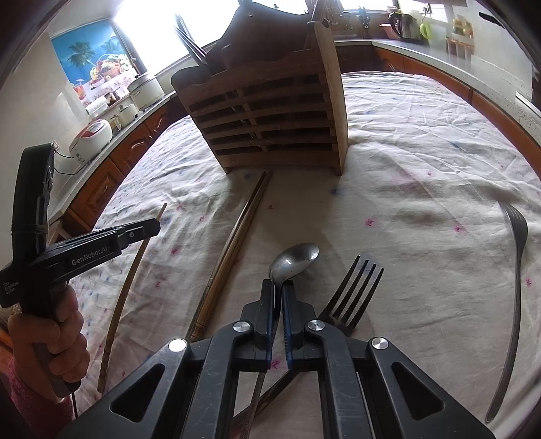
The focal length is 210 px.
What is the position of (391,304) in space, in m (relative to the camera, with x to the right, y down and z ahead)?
(0.070, 0.044, 0.106)

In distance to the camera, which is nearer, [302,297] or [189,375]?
[189,375]

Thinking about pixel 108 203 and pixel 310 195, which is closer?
pixel 310 195

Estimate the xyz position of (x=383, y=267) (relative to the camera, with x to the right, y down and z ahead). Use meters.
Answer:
(0.071, 0.023, 0.121)

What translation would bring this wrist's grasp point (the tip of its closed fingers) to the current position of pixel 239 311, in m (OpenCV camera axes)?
(-0.025, 0.018, 0.005)

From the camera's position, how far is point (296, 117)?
15.1 cm

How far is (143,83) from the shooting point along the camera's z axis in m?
1.085

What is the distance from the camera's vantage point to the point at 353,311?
0.363 ft

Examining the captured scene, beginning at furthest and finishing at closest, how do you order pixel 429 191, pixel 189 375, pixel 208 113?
pixel 208 113 > pixel 429 191 > pixel 189 375

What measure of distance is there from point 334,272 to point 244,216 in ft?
0.302

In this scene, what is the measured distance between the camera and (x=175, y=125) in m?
0.518

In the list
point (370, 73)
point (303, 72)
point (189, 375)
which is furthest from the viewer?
point (370, 73)

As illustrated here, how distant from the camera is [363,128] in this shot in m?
0.217

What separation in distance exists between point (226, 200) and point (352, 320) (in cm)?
16.0

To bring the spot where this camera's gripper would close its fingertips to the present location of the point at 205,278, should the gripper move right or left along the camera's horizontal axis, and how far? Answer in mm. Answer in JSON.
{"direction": "left", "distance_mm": 57}

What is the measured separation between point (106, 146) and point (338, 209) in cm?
135.3

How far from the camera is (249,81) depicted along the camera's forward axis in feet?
0.436

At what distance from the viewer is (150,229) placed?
0.184 metres

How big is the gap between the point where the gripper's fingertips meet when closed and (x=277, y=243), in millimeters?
40

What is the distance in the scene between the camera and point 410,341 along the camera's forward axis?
8.8 centimetres

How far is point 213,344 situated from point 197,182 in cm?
22.3

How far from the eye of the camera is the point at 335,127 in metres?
0.146

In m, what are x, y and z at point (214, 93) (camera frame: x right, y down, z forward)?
(-0.055, -0.125, 0.152)

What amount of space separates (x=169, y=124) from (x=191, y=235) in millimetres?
1442

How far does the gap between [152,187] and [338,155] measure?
290mm

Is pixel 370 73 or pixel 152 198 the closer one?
pixel 152 198

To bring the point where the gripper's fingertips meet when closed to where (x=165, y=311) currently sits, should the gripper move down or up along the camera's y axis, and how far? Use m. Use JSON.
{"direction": "down", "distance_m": 0.031}
